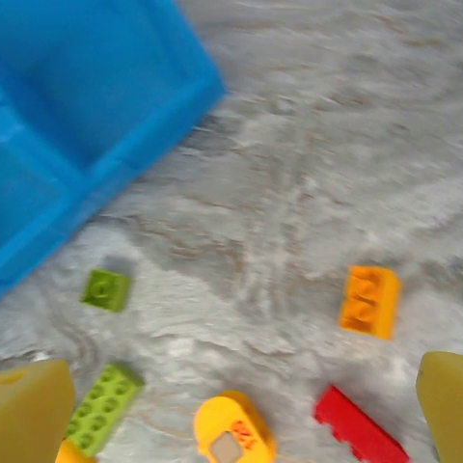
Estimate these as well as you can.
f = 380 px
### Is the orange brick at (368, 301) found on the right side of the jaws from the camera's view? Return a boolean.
true

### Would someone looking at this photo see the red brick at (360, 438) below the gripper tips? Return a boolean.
True.

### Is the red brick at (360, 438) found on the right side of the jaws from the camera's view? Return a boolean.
true

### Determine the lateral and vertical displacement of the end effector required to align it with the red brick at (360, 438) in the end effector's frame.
Go 7.6 cm right and 15.1 cm down.

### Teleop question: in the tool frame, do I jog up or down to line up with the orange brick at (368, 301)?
Go down.

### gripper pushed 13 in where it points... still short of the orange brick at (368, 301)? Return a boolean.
false

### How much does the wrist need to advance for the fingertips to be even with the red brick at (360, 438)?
9.1 cm more.

